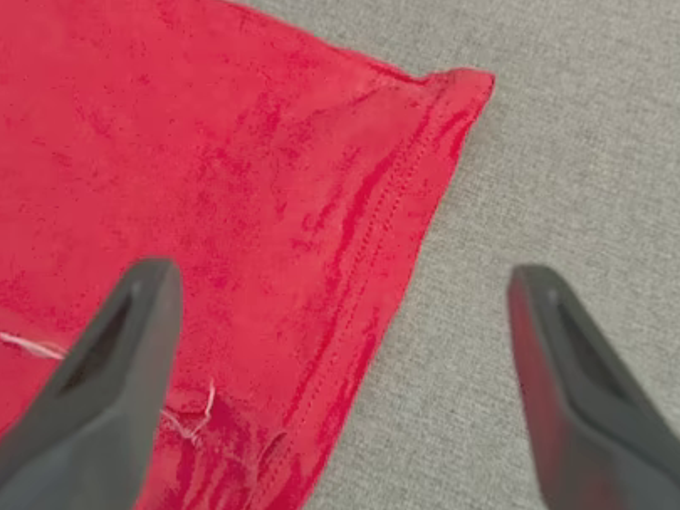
distance from camera to point (670, 279)? Tell me briefly.
=> The camera sees point (670, 279) at a depth of 27.7 centimeters.
In this picture, how far from the camera is point (274, 32)? Use a full sentence.
=> As far as I can tell, point (274, 32) is 29.5 centimeters from the camera.
depth from camera for point (519, 15)
Use a full sentence.
=> From the viewpoint of this photo, point (519, 15) is 32.4 centimeters away.
Checking: how far is point (224, 247) from my camera right now? Use a full sentence.
=> As far as I can tell, point (224, 247) is 25.9 centimeters from the camera.
